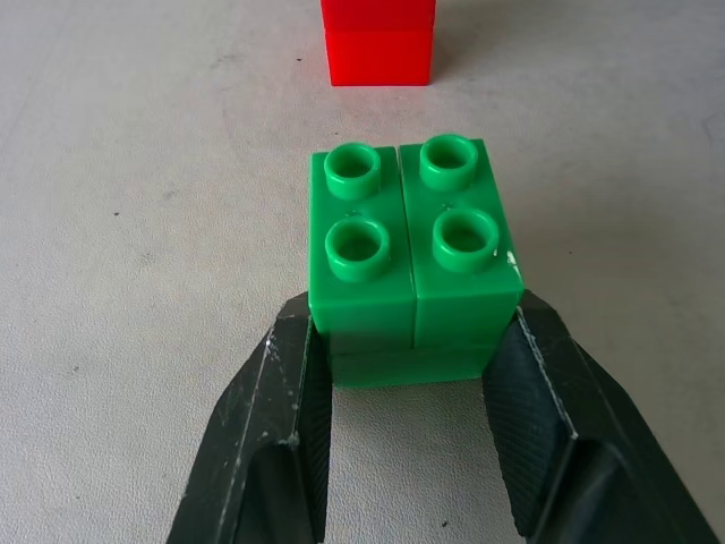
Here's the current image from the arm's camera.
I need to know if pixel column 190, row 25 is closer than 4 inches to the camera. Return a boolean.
False
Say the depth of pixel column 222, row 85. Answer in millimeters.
139 millimeters
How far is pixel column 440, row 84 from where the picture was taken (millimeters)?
134 millimeters
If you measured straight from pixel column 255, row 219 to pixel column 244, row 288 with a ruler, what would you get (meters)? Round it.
0.02 meters
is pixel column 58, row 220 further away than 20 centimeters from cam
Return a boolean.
False
